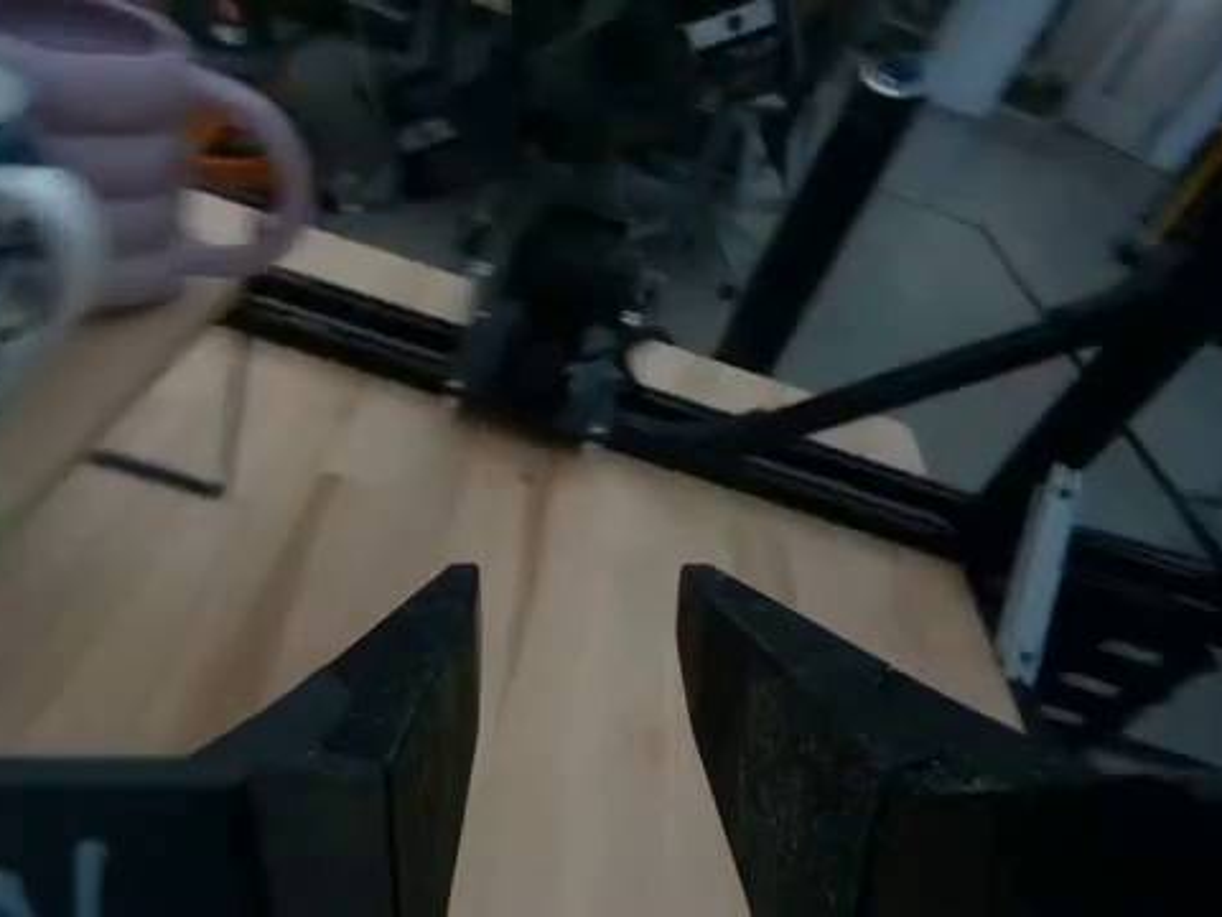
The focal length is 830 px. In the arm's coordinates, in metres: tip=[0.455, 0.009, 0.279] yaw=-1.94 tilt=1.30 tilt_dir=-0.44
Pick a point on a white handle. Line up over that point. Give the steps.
White handle: at (44, 192)
Spot straight below the gripper: below the image
Gap right in the image ≈ -0.142 m
Gap up in the image ≈ 0.156 m
Image right, in the arm's axes = (cos(yaw), sin(yaw)) = (cos(-1.94), sin(-1.94)) = (-0.361, -0.933)
Image up, in the arm's axes = (-sin(yaw), cos(yaw)) = (0.933, -0.361)
Move = gap right × image right + gap up × image up = -0.142 × (-0.361, -0.933) + 0.156 × (0.933, -0.361) = (0.197, 0.076) m
New position = tip + move = (0.455, 0.009) + (0.197, 0.076) = (0.652, 0.085) m
Distance to move = √(0.197² + 0.076²) = 0.211 m
Lined up already (within 0.02 m)? 0.211 ≥ 0.02, so no
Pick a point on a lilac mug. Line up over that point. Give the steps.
Lilac mug: at (90, 123)
Spot straight below the gripper: below the image
Gap right in the image ≈ -0.158 m
Gap up in the image ≈ 0.226 m
Image right, in the arm's axes = (cos(yaw), sin(yaw)) = (cos(-1.94), sin(-1.94)) = (-0.361, -0.933)
Image up, in the arm's axes = (-sin(yaw), cos(yaw)) = (0.933, -0.361)
Move = gap right × image right + gap up × image up = -0.158 × (-0.361, -0.933) + 0.226 × (0.933, -0.361) = (0.268, 0.066) m
New position = tip + move = (0.455, 0.009) + (0.268, 0.066) = (0.723, 0.075) m
Distance to move = √(0.268² + 0.066²) = 0.276 m
Lined up already (within 0.02 m)? 0.276 ≥ 0.02, so no
